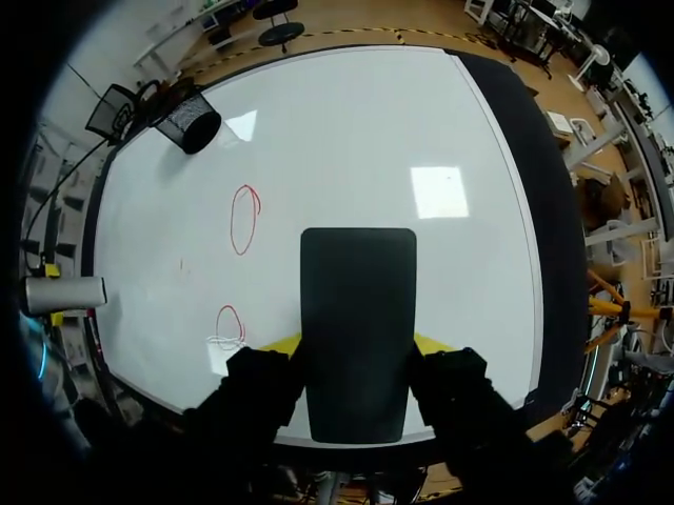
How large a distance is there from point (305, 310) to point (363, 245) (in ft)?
0.121

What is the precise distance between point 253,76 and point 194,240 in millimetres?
298

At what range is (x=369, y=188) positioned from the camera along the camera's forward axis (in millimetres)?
224

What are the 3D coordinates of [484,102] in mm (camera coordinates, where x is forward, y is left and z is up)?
(232, -200, 226)

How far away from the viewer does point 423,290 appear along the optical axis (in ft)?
0.681

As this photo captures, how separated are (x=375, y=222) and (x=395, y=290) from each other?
0.137 meters

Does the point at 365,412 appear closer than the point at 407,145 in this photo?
Yes

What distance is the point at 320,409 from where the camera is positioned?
0.086m

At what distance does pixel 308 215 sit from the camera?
0.225 meters

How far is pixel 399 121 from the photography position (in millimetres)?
233

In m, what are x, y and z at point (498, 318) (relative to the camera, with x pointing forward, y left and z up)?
(0.197, -0.160, -0.072)

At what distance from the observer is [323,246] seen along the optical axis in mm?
92

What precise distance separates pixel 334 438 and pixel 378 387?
4.0 cm

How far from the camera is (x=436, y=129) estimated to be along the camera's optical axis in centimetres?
22.9

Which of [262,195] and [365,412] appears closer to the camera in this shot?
[365,412]

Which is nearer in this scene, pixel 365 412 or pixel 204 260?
pixel 365 412

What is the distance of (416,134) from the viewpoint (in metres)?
0.230

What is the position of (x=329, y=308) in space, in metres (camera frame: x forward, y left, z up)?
(0.090, 0.010, -0.023)

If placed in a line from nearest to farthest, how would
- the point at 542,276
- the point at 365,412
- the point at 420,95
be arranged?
the point at 365,412, the point at 542,276, the point at 420,95

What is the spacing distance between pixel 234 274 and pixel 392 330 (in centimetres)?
20.1

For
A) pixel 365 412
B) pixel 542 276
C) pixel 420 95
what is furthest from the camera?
pixel 420 95

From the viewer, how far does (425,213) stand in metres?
0.217

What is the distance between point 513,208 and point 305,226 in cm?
24.2
